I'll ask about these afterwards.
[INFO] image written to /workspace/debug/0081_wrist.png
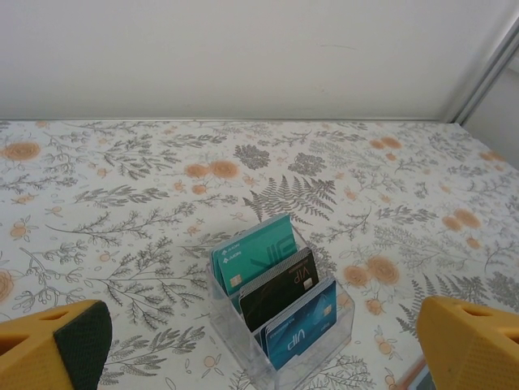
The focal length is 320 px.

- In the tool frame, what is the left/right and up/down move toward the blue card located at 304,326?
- right by 3.9 centimeters and down by 15.2 centimeters
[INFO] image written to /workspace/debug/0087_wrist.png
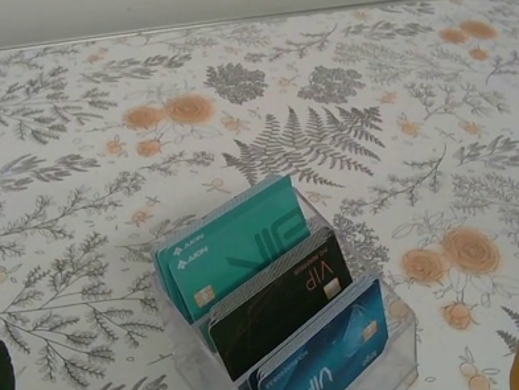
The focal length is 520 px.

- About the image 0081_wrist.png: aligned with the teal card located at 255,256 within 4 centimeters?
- no
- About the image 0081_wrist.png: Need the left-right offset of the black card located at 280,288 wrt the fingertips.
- right by 1.8 centimeters
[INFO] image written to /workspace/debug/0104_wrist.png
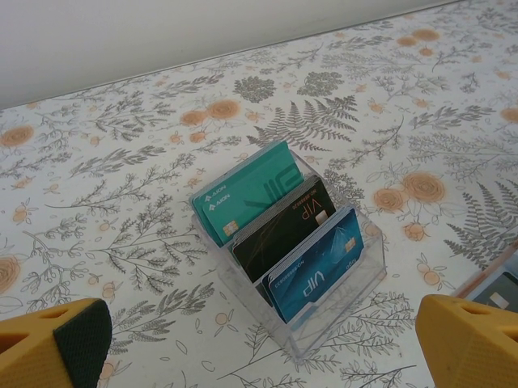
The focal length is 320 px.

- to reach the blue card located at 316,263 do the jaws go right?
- yes
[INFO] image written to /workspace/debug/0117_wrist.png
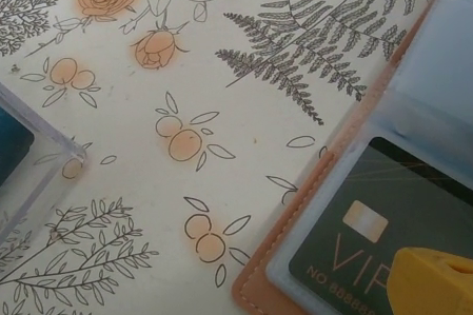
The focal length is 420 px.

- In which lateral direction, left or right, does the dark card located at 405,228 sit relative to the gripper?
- right
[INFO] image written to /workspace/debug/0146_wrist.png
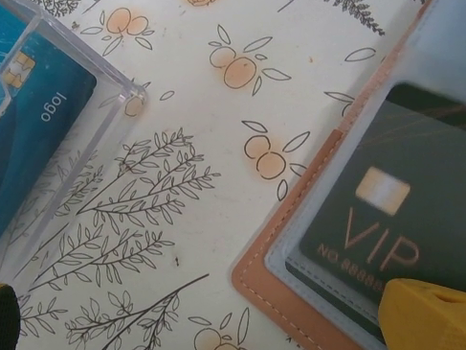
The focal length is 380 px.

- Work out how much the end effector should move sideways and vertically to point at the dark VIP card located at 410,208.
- right by 5.9 centimeters and up by 1.5 centimeters
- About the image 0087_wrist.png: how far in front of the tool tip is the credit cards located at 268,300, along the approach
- about 14.0 centimeters
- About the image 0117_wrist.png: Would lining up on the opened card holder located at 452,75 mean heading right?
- yes
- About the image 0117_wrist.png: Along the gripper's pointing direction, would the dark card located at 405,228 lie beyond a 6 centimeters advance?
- no
